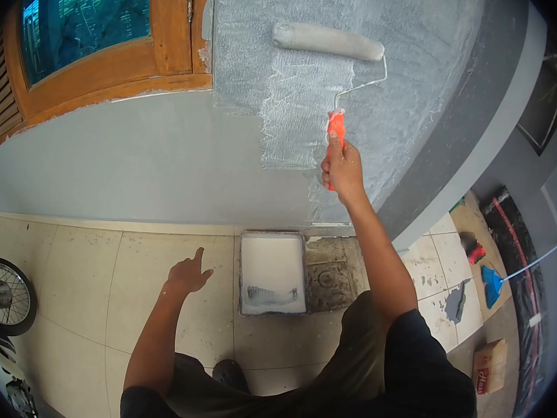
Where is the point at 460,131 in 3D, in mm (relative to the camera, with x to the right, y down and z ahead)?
(537, -224, 423)

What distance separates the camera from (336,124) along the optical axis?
14.68 inches

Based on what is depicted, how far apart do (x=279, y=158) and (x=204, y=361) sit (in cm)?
78.2

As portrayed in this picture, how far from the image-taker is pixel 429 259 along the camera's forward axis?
1.091 m

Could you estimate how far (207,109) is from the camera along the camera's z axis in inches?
18.62

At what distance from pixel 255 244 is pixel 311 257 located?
10.50 inches

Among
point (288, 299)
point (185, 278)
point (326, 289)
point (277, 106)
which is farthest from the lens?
point (326, 289)

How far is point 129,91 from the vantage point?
15.19 inches

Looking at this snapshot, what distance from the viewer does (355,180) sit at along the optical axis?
351 millimetres

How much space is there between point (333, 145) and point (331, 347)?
0.795 m

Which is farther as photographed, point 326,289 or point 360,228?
point 326,289

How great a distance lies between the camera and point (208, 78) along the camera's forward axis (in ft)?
1.340

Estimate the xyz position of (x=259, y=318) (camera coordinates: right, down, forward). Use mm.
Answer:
(-72, 424, 749)

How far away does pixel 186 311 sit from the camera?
0.747 metres

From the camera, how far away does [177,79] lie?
39.3cm

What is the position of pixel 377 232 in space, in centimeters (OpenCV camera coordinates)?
(17.2, 4.0, 34.1)

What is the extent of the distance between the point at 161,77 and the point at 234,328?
86.3 centimetres

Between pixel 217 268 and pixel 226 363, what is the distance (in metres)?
0.404

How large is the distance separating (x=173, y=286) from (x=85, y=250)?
87.9 centimetres

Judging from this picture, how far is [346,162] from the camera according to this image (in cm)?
35.3

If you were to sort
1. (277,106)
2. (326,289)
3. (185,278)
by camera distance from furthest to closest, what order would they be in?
(326,289) → (277,106) → (185,278)

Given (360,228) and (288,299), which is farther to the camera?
(288,299)

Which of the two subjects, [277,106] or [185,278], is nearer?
[185,278]
